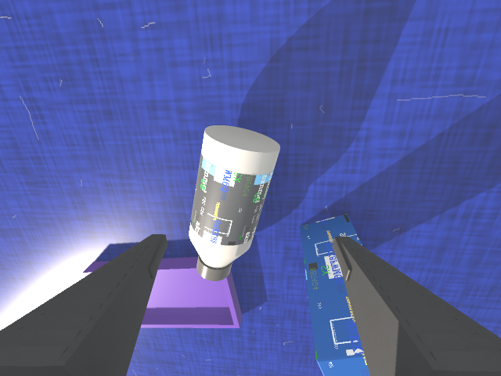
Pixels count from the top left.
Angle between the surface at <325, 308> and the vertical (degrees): 0°
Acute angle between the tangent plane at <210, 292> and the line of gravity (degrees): 90°
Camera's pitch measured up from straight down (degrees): 26°
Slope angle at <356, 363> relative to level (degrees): 0°
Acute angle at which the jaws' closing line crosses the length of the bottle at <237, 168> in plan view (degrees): 77°
